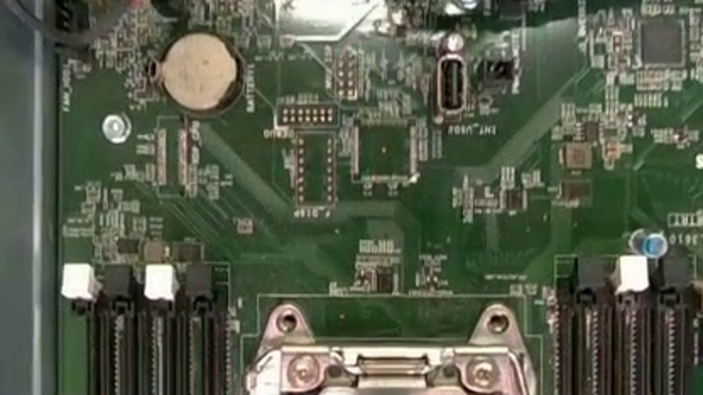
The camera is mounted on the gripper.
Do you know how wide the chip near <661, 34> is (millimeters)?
12mm
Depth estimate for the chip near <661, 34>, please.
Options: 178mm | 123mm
178mm
